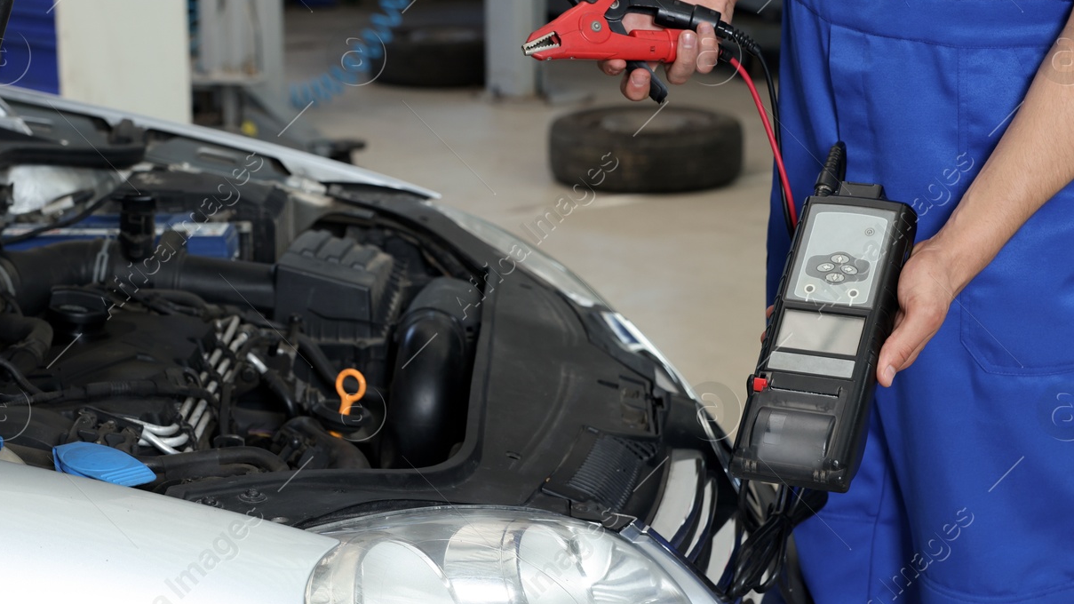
Which lies at the greater depth: the red cable at x=768, y=136 or the engine hose at x=98, y=269?
Answer:
the engine hose
